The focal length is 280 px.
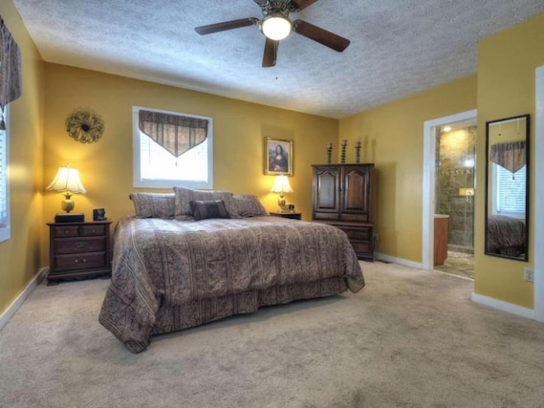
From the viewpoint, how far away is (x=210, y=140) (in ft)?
14.4

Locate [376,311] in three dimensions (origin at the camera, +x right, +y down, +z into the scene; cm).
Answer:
(91, 94, 250)

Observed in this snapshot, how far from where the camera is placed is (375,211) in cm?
498

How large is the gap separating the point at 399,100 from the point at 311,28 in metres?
2.92

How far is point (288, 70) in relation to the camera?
3.51 m

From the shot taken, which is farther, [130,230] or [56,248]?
[56,248]

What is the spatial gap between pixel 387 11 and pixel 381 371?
271 cm

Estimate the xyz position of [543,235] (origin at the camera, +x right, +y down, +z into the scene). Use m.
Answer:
(2.24, 0.26, 2.42)

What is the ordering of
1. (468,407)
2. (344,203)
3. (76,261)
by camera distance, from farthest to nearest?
(344,203)
(76,261)
(468,407)

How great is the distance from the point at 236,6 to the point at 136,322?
8.39 feet

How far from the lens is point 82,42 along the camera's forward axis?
288cm

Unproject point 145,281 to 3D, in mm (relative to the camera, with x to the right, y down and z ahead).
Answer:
(-848, 519, 1851)

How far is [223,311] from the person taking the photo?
223 cm

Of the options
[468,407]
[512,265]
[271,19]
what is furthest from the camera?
[512,265]

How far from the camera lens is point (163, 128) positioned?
13.0 feet

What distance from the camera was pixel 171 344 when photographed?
1884 millimetres

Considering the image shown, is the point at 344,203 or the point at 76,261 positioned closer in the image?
the point at 76,261

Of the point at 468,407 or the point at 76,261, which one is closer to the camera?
the point at 468,407

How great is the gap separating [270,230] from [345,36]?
2.05 metres

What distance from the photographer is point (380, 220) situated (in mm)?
4899

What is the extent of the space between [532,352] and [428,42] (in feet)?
9.07

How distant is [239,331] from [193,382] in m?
0.63

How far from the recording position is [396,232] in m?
4.61
